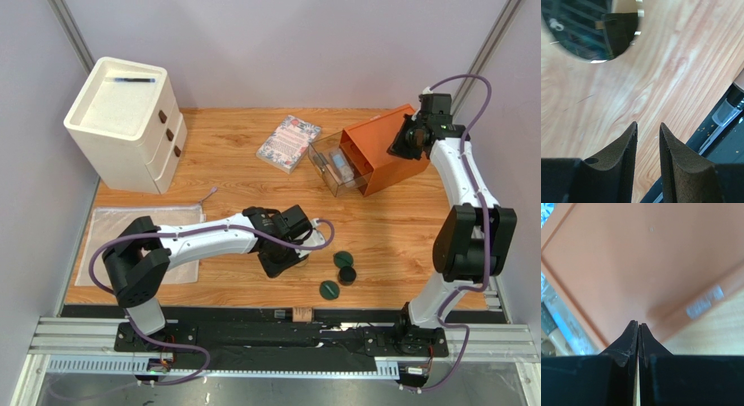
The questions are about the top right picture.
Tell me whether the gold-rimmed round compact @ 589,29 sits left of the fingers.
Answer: yes
